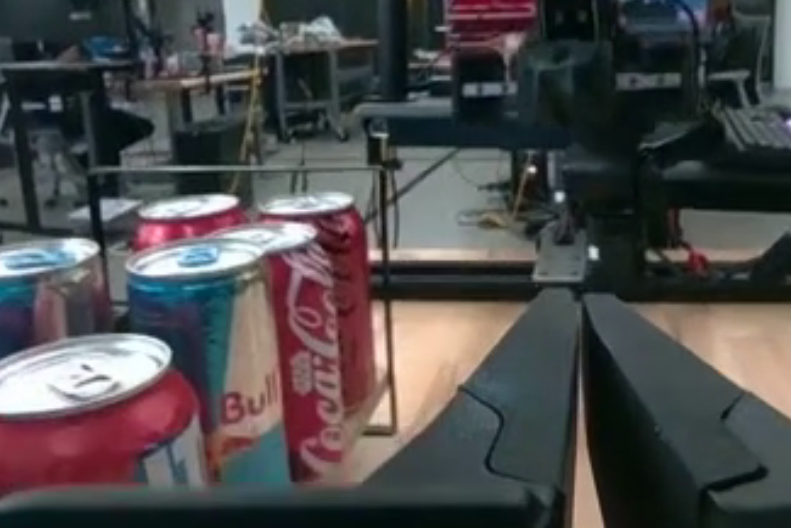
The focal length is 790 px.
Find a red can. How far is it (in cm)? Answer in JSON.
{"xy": [183, 217], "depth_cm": 42.7}
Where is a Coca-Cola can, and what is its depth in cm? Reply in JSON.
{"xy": [79, 409], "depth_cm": 21.1}
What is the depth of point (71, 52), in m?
3.96
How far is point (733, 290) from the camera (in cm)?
74.8
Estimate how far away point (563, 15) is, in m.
0.62
